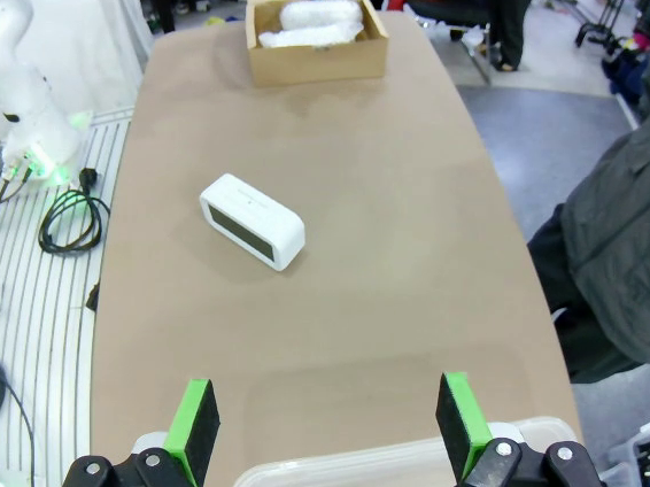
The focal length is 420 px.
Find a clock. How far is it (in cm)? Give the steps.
Location: (253, 222)
Opposite edges: (207, 188), (299, 251)
Apparent span = sqrt((299 - 207)^2 + (251 - 188)^2) = 112 px
True span ≈ 14.0 cm
Depth = focal length * true span / apparent span = 420 * 14.0 / 112 = 52.5 cm
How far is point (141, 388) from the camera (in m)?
0.458
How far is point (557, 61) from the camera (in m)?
2.305
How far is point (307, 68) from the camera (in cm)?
68.0
